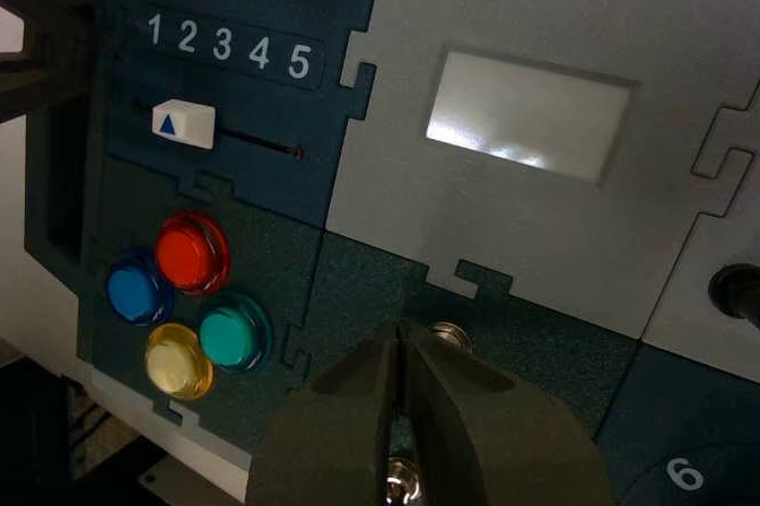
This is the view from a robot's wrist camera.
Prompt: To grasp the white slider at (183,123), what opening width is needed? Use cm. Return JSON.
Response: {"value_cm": 2.0}

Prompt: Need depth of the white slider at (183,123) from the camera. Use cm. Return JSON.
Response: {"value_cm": 15.6}

